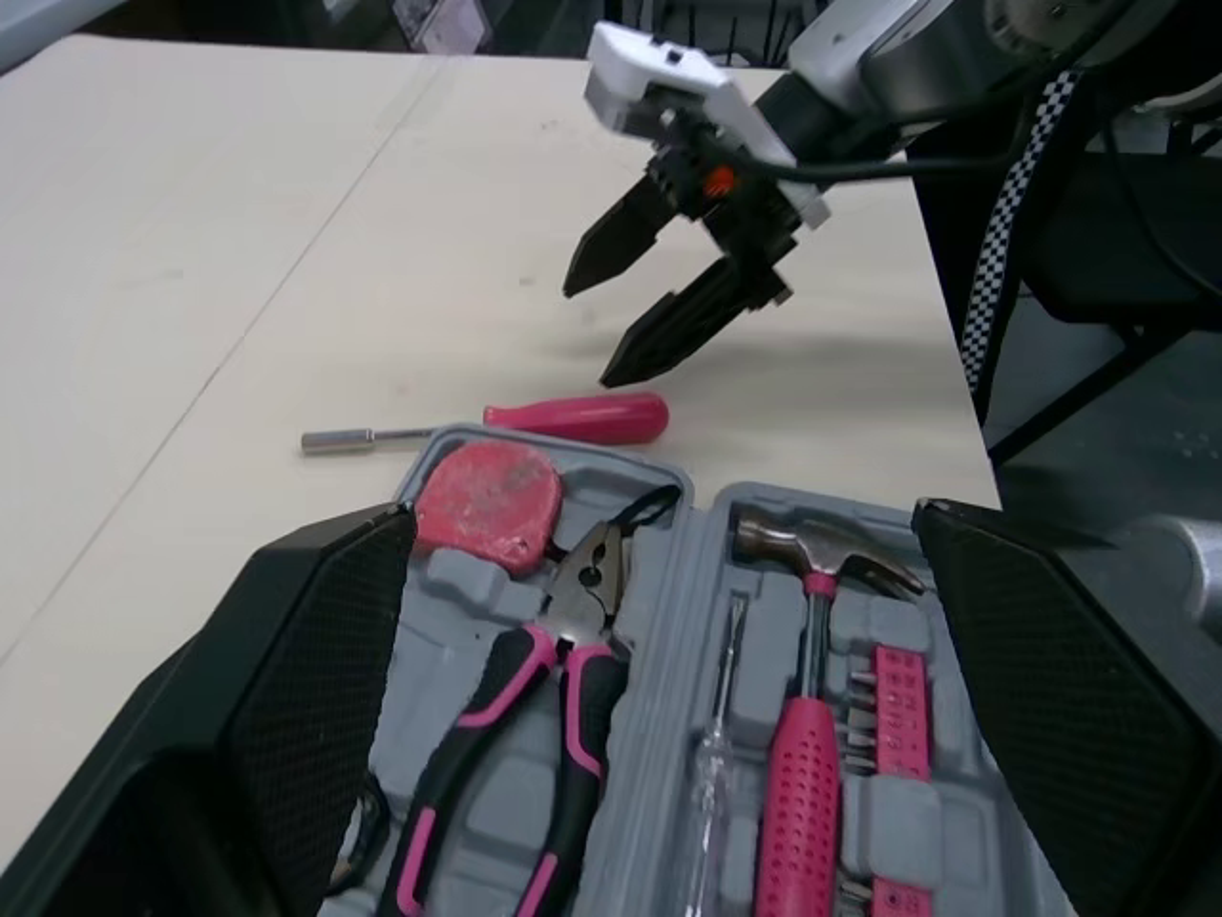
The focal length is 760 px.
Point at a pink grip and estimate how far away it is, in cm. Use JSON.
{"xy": [795, 883], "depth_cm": 21.2}
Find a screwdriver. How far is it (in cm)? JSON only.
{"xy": [600, 419], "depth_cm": 34.0}
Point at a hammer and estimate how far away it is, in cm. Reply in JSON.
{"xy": [825, 549], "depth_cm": 29.0}
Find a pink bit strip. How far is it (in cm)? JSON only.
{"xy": [541, 658], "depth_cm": 25.6}
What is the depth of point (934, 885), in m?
0.212
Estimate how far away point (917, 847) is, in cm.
21.8
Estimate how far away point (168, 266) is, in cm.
46.6
